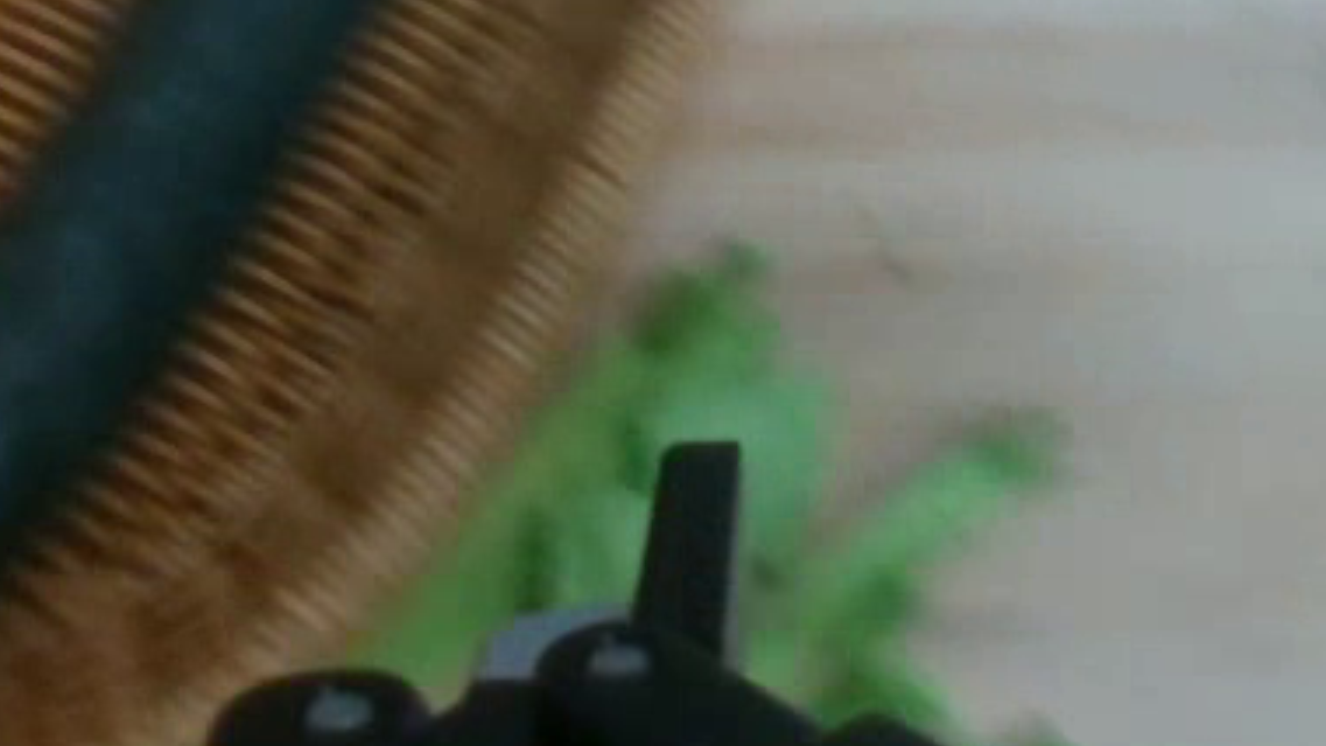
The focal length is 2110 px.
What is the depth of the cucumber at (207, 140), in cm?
32.5
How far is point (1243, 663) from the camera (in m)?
0.358
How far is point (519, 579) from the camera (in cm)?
35.6
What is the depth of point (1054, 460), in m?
0.373
